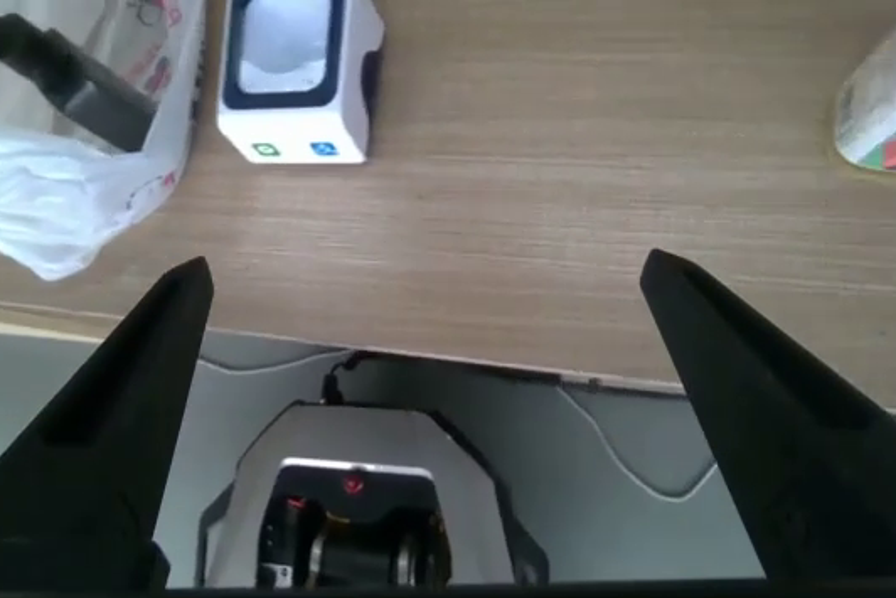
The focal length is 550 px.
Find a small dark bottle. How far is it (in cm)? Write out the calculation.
Location: (86, 91)
Edge pixels: (49, 99), (83, 52)
Size in pixels = √((83 - 49)² + (99 - 52)²) = 58 px
True size ≈ 4.1 cm
Depth = focal length × true size / size in pixels = 550 × 4.1 / 58 = 38.9 cm
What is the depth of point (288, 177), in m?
0.40
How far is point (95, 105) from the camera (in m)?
0.38
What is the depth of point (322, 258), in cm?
38.0
